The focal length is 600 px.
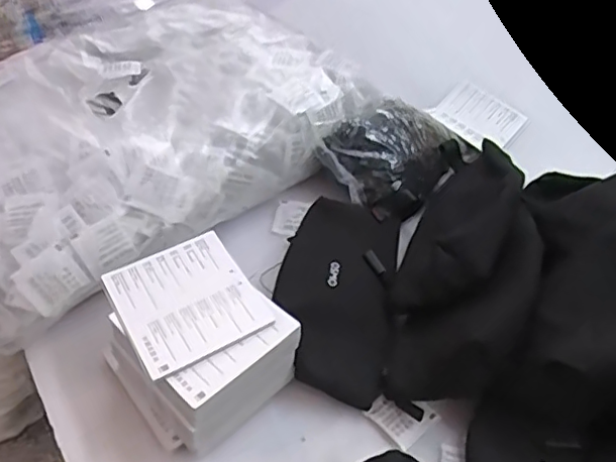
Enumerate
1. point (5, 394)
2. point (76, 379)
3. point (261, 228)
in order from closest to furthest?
1. point (76, 379)
2. point (261, 228)
3. point (5, 394)

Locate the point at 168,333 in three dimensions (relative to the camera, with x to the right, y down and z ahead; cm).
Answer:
(-9.5, 6.9, 40.6)

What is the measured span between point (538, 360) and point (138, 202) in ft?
1.05

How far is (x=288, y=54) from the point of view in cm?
61.3

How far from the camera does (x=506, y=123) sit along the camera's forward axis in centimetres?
67.3

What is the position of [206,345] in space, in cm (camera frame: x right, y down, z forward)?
(-6.7, 7.6, 39.7)

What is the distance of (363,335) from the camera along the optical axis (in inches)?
18.14

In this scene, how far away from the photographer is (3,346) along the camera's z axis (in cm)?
45.9

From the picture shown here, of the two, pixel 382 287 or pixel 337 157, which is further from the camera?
pixel 337 157

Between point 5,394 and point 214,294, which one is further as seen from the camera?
point 5,394

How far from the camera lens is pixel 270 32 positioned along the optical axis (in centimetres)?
63.6

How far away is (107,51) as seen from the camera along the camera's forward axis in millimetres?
646

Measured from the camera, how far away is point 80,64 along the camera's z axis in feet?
2.04

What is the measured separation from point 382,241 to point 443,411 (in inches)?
6.26

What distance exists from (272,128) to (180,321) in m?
0.22

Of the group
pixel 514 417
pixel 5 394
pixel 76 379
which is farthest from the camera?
pixel 5 394

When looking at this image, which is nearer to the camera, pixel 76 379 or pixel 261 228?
pixel 76 379

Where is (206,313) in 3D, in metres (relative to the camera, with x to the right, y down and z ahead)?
(-0.070, 0.057, 0.414)

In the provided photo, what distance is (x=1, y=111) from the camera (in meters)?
0.53

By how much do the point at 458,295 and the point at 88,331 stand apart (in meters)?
0.29

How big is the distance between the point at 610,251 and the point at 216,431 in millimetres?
304

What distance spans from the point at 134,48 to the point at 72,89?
0.11 m

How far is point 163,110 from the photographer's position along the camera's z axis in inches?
21.50
